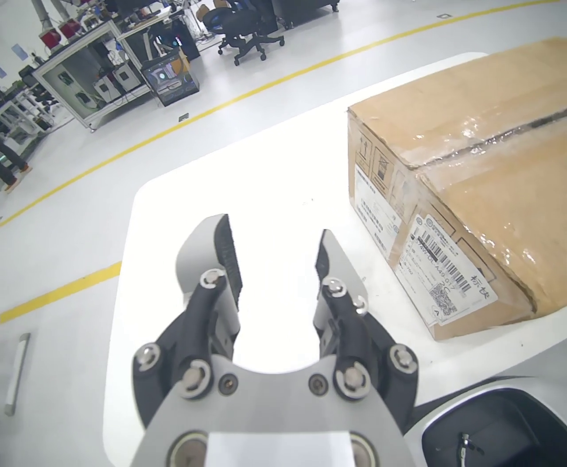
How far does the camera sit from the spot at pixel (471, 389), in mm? 436
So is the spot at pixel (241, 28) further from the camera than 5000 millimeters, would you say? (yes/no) No.
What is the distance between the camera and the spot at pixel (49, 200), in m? 2.088
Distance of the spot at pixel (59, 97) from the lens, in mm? 2382
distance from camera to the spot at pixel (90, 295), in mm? 1243
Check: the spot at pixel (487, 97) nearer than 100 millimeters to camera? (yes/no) No.
